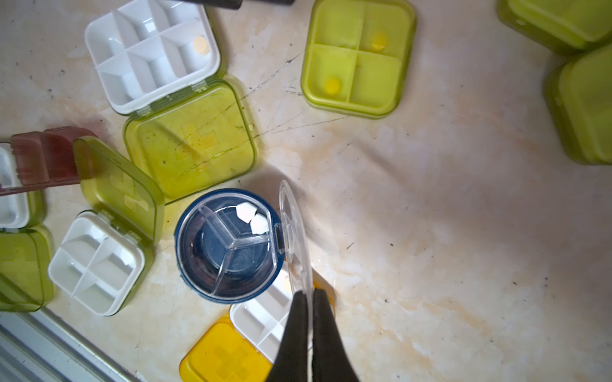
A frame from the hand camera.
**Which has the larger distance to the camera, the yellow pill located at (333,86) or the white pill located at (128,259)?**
the white pill

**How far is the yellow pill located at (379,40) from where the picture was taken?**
143 mm

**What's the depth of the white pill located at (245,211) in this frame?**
153 mm

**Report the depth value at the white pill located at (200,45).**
160 mm

